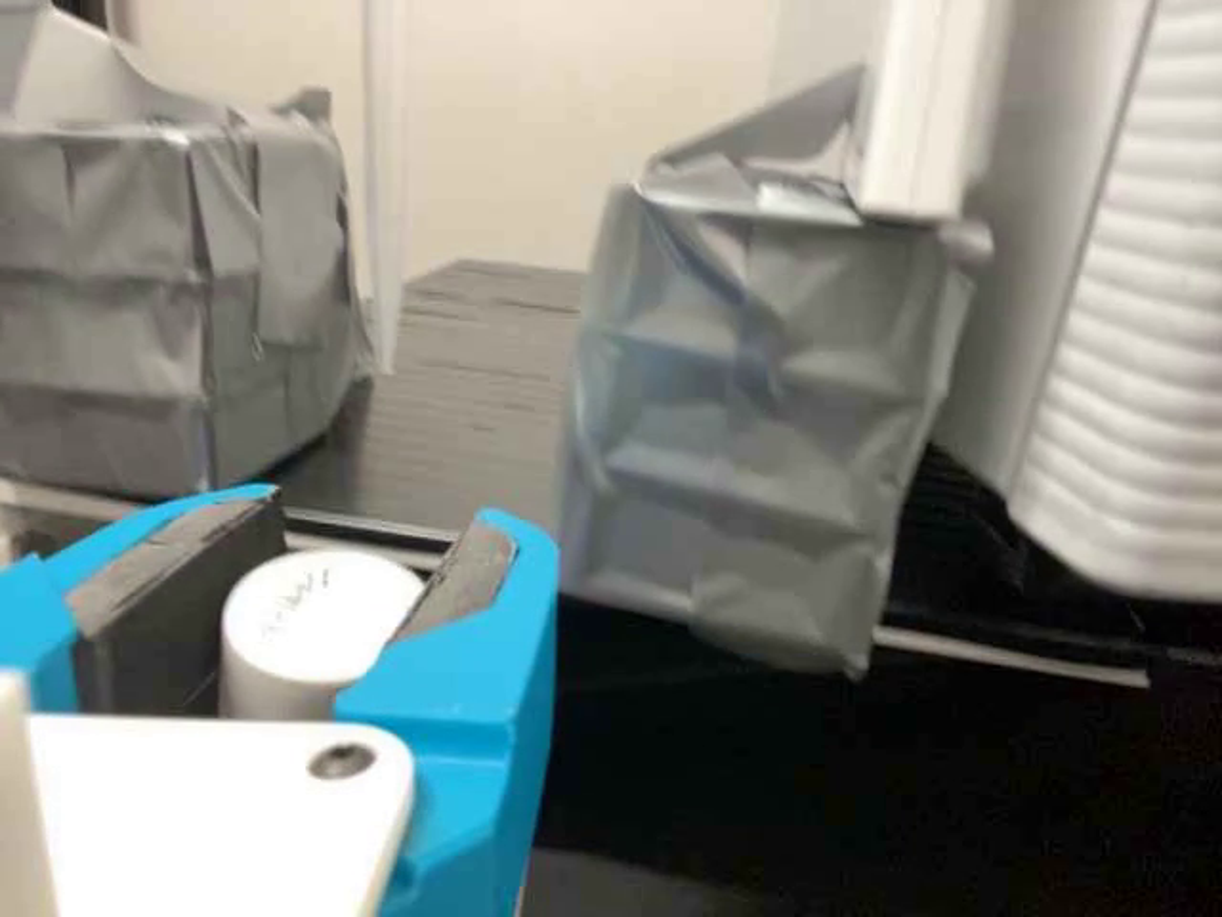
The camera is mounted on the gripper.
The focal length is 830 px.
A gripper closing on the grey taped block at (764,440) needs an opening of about three inches.
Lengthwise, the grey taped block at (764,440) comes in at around six inches.
